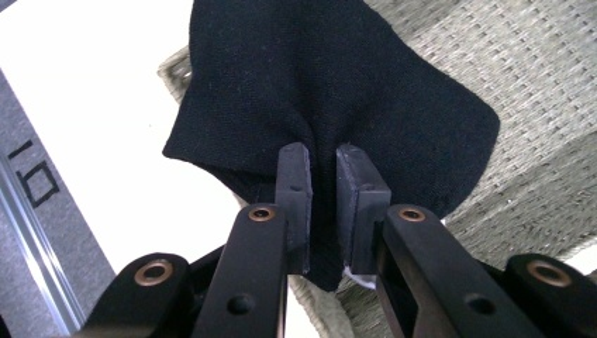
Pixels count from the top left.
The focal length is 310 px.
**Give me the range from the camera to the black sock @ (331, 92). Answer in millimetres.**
126 millimetres

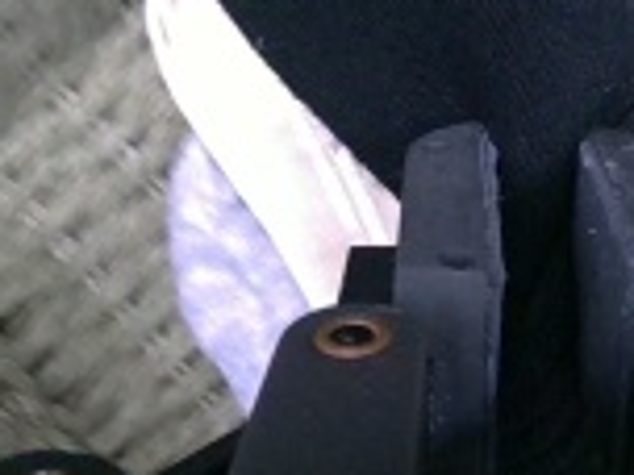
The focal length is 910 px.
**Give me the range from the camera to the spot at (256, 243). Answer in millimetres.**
191 millimetres

